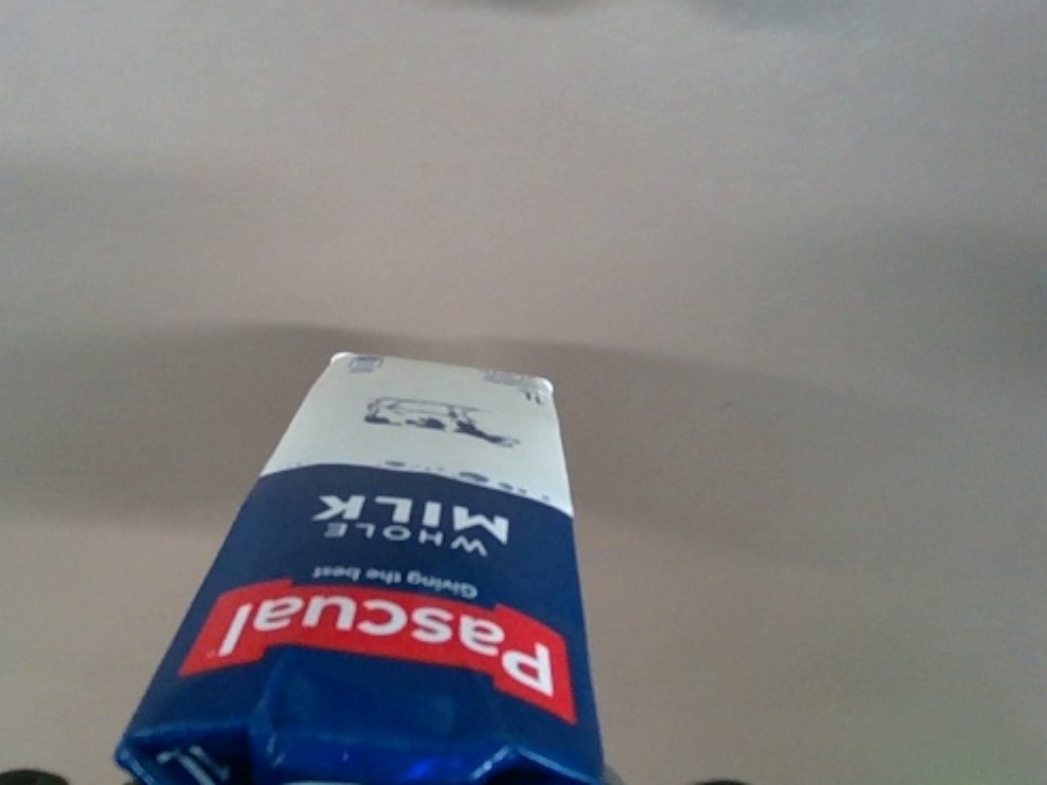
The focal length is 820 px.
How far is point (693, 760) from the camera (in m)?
0.45
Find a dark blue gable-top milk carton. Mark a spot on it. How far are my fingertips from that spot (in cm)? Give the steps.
Where the fingertips would meet: pixel (390, 748), depth ≈ 16.4 cm
Dark blue gable-top milk carton: pixel (366, 710), depth ≈ 9.7 cm
Ahead = object depth − fingertip depth = 9.7 − 16.4 = -6.7 cm
Right of the fingertips ≈ 0.1 cm
Down from the fingertips ≈ -3.0 cm
Straight-line distance = √(ahead² + right² + down²) = √((-6.7)² + 0.1² + (-3.0)²) = 7.3 cm
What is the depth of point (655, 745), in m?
0.45
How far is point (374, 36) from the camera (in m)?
0.32
